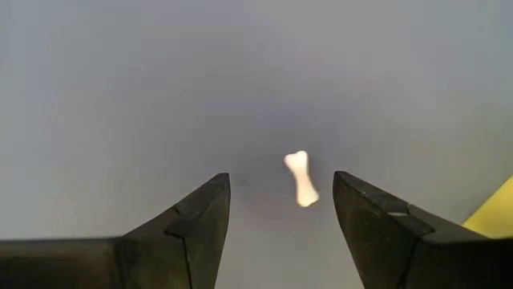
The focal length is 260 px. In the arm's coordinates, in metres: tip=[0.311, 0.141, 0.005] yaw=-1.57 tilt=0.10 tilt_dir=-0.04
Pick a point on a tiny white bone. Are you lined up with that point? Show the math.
Tiny white bone: pixel (300, 178)
Where the gripper would land: (278, 178)
Gap right in the image ≈ 0.010 m
Gap up in the image ≈ 0.000 m
Image right, in the arm's axes = (cos(yaw), sin(yaw)) = (cos(-1.57), sin(-1.57)) = (0.001, -1.000)
Image up, in the arm's axes = (-sin(yaw), cos(yaw)) = (1.000, 0.001)
Move = gap right * image right + gap up * image up = 0.010 * (0.001, -1.000) + 0.000 * (1.000, 0.001) = (0.000, -0.010) m
Goal = tip + move = (0.311, 0.141) + (0.000, -0.010) = (0.311, 0.131) m
Length of the move = sqrt(0.000^2 + (-0.010)^2) = 0.010 m
Lined up (within 0.02 m)? 0.010 < 0.02, so yes
